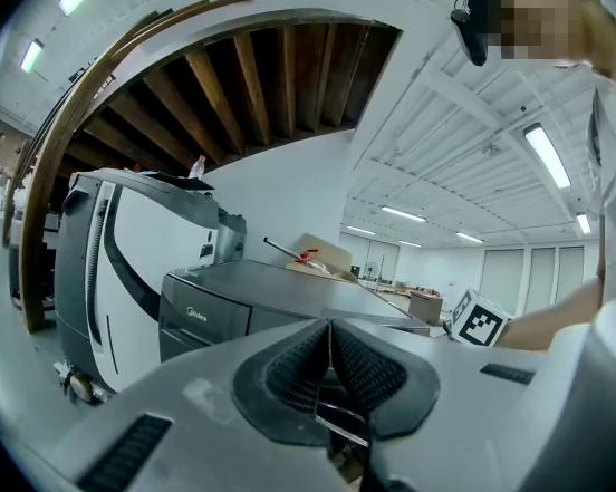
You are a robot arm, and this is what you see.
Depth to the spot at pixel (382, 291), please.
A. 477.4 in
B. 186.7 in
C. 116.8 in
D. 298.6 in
B
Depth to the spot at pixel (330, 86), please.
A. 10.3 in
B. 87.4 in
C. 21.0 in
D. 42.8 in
D
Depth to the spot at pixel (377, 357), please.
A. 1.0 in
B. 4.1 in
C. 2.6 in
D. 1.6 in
C
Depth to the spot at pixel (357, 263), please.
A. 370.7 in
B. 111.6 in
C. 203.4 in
C
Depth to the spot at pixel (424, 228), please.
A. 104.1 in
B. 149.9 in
B
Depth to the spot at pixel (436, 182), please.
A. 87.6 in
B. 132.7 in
A
